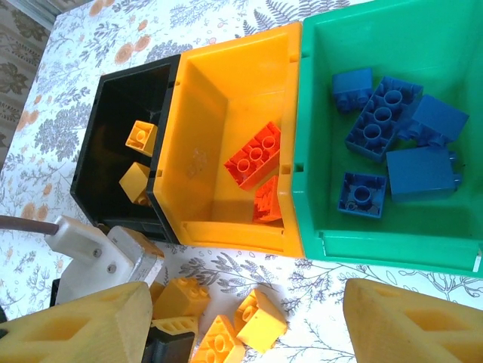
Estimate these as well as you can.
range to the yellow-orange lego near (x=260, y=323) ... 23.2 centimetres
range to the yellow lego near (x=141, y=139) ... 33.7 centimetres
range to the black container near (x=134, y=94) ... 35.3 centimetres
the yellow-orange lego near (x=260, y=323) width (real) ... 4.1 centimetres
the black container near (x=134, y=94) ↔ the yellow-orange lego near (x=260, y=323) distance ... 28.7 centimetres
